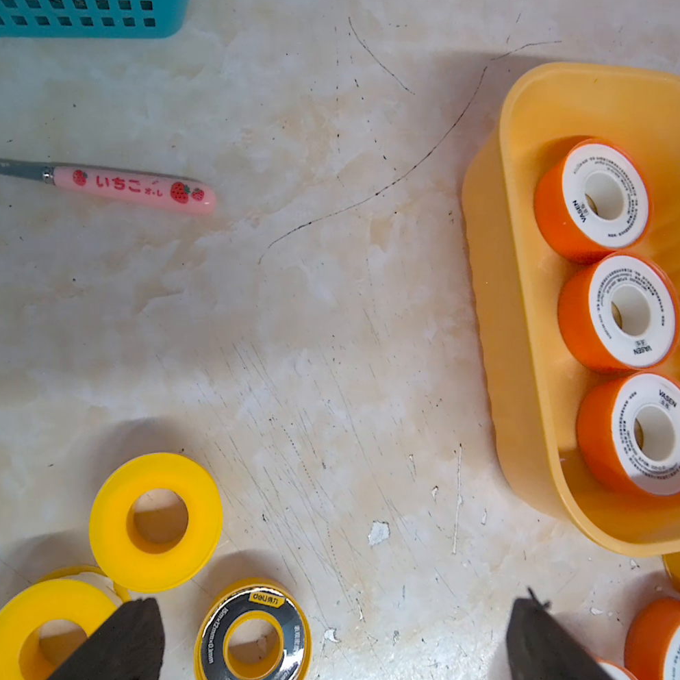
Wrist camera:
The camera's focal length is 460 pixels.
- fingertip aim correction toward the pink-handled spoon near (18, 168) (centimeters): left: 15.5 and up: 6.9
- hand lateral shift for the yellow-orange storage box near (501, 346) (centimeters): right: 9.8
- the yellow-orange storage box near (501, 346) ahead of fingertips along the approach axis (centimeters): 16.8
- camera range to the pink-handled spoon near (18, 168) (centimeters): 23.5
